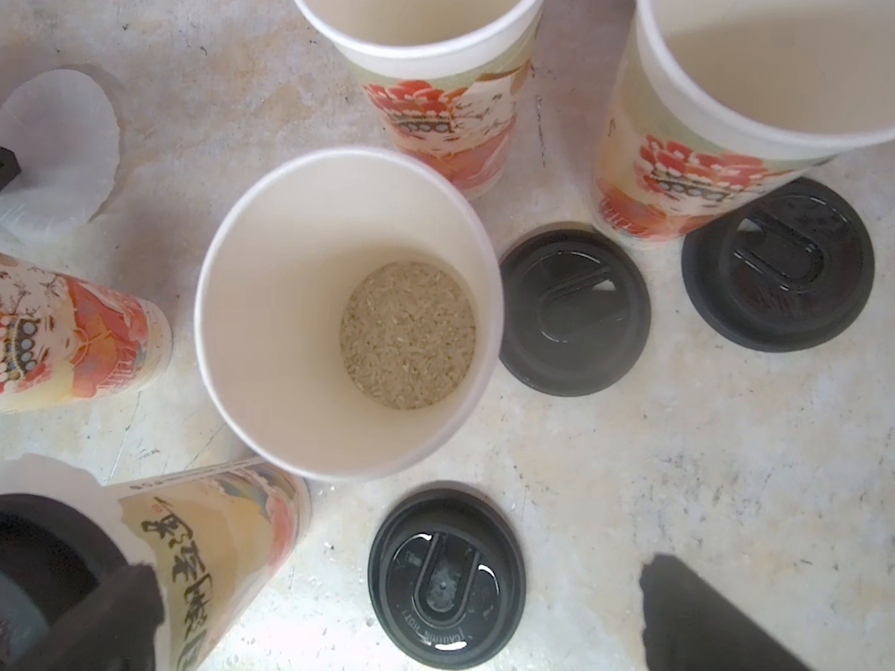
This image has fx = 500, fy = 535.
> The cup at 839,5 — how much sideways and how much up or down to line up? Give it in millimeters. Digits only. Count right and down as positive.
[+125, -99]
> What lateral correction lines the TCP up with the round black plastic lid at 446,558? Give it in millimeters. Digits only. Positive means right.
+27
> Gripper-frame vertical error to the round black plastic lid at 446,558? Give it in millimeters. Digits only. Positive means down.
+146
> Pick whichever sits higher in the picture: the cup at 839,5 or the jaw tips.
the cup at 839,5
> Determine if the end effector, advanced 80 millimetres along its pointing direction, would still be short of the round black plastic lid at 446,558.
yep
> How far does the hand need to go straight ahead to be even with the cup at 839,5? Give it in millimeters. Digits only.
102
